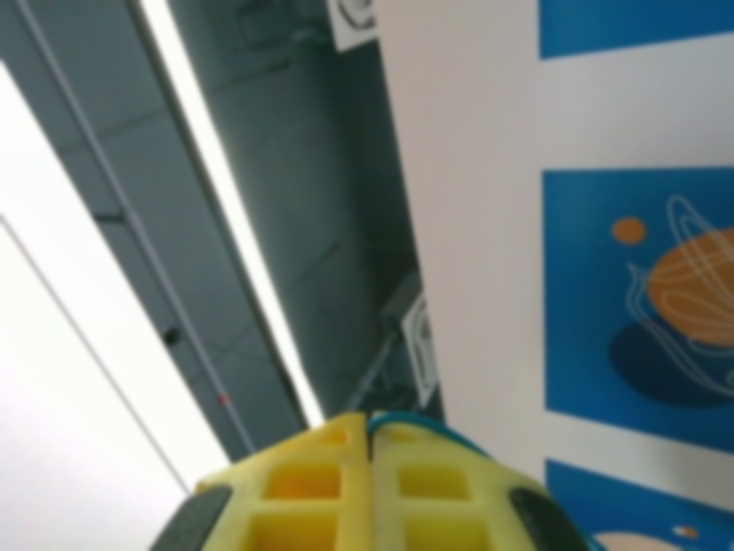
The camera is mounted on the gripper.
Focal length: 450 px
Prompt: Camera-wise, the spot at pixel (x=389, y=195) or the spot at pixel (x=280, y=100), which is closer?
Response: spot at pixel (x=280, y=100)

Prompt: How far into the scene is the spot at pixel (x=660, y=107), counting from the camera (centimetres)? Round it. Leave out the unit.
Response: 45

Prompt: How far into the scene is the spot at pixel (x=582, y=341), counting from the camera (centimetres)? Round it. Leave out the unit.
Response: 64

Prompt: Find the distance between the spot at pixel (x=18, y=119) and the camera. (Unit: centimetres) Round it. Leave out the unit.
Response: 115

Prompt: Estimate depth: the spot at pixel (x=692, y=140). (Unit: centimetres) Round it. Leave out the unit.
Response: 45

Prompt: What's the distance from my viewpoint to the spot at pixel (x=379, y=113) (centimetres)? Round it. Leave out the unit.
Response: 342

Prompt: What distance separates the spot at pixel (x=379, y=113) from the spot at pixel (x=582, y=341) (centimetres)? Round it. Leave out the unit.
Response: 308

